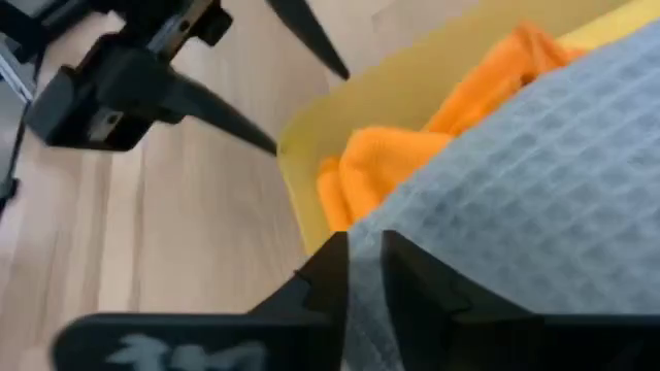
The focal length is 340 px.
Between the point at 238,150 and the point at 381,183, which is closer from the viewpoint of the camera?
the point at 381,183

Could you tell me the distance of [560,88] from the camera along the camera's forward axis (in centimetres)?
10.1

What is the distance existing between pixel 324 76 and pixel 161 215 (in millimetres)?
173

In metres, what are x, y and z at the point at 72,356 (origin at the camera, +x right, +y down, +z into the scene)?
(-0.028, 0.019, 0.036)

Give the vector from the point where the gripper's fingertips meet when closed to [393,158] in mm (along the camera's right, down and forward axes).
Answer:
(14, -30, 24)

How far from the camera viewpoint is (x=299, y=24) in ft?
0.482

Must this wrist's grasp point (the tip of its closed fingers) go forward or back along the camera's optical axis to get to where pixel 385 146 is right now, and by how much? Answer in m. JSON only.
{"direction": "forward", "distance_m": 0.026}

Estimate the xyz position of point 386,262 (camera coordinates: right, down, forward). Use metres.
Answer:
(0.016, 0.022, 0.095)

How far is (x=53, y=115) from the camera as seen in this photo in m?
0.146

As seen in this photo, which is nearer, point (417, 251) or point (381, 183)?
point (417, 251)

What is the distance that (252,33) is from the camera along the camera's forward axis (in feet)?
1.014

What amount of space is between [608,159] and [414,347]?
0.070 meters

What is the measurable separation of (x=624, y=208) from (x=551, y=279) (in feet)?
0.081

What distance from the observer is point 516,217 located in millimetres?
91

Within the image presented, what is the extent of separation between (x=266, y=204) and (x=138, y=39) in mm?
120

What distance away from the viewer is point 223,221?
24.3cm

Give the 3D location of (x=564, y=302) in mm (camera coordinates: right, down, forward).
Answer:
(57, 29, 81)

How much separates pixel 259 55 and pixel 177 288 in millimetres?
201

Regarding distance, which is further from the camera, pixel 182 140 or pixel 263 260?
pixel 182 140

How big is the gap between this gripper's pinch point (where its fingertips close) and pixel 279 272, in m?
0.114

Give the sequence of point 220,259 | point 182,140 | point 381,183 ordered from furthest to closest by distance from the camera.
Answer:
point 182,140 > point 220,259 > point 381,183

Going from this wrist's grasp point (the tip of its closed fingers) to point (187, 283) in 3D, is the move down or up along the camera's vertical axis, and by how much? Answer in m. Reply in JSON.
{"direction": "down", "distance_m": 0.051}

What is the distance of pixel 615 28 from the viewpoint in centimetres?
17.2

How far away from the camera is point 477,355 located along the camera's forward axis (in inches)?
1.92

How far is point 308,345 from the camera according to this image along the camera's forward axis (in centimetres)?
3.6

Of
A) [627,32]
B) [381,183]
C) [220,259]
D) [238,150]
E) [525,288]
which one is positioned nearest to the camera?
[525,288]
